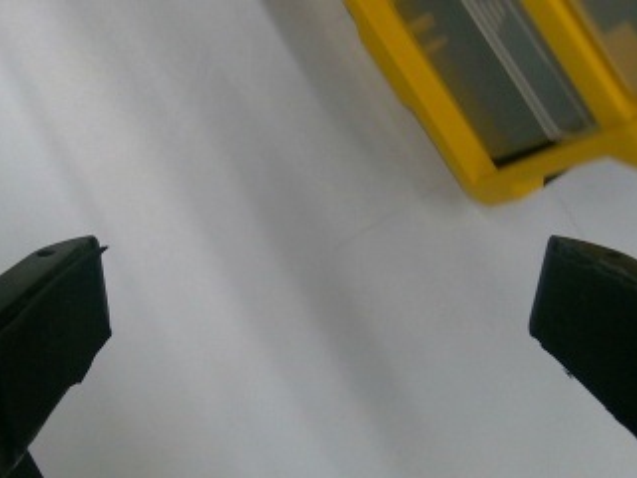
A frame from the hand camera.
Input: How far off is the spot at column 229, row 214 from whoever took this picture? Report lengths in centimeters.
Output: 25.4 centimeters.
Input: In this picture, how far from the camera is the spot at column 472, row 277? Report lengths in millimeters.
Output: 273 millimeters.
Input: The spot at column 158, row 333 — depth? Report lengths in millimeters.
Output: 246 millimeters.
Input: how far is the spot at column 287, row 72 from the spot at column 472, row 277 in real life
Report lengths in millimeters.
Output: 169 millimeters.
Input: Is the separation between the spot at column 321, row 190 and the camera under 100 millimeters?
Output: No.
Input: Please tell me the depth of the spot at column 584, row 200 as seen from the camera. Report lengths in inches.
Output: 11.2 inches.
